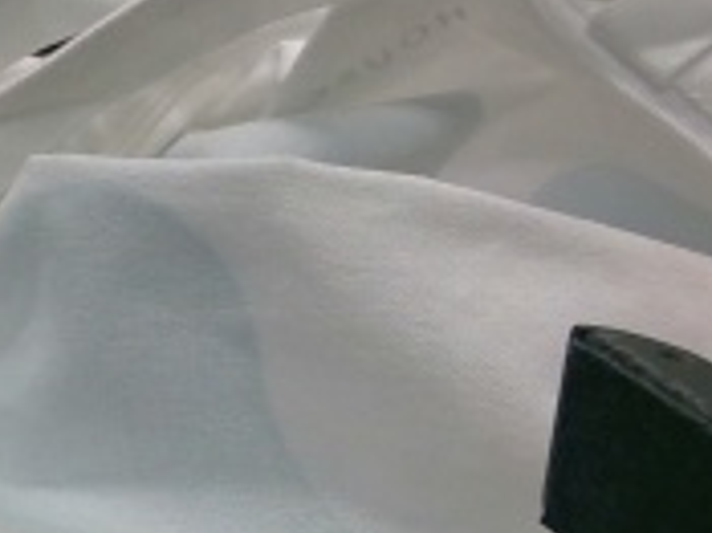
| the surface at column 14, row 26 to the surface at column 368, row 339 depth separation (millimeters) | 76 |
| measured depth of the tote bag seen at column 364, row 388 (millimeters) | 176 |
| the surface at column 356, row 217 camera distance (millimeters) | 177 |
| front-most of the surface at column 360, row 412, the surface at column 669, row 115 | surface at column 360, row 412 |
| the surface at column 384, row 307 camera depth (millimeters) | 175 |
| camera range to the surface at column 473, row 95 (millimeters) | 281 |
